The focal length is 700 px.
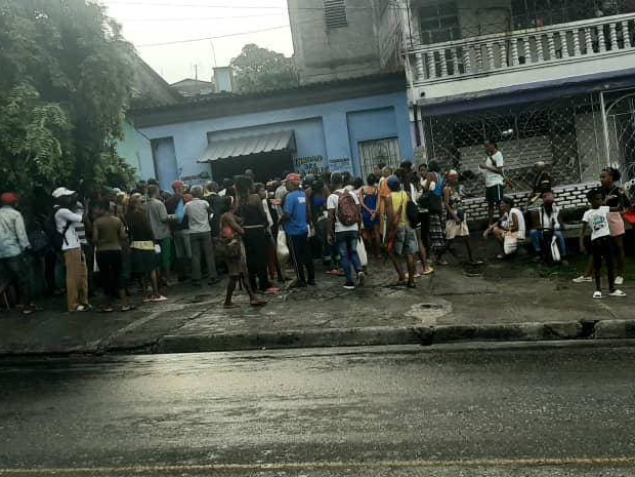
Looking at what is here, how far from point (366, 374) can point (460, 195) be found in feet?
29.2

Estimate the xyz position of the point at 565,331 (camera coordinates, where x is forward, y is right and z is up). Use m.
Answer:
(7.27, 2.63, -0.99)

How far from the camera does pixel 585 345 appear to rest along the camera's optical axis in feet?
22.1

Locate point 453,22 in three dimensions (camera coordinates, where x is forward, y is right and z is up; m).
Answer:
(16.66, 3.26, 5.19)

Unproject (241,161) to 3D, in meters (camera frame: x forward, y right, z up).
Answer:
(16.86, -1.79, 1.82)

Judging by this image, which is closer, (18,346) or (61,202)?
(18,346)

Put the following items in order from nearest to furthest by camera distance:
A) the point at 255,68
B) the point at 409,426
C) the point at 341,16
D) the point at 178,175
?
the point at 409,426 → the point at 178,175 → the point at 341,16 → the point at 255,68

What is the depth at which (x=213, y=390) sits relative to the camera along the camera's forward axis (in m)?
5.79

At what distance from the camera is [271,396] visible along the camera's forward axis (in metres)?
5.45

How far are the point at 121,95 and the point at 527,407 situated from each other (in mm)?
8079

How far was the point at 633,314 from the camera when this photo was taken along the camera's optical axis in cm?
755

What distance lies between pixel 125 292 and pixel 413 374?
5675 millimetres

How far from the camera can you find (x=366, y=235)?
1153 centimetres

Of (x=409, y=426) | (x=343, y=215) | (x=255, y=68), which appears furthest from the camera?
(x=255, y=68)

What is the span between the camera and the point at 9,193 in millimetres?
10103

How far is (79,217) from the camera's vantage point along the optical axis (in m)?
9.71

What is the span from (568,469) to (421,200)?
7.64 m

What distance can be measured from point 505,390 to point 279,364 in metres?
2.31

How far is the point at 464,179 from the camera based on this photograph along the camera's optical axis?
45.5 ft

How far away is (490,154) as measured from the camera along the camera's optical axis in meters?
12.1

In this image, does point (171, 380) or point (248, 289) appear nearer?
point (171, 380)

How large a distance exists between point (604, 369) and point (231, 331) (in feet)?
13.3

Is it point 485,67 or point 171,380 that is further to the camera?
point 485,67
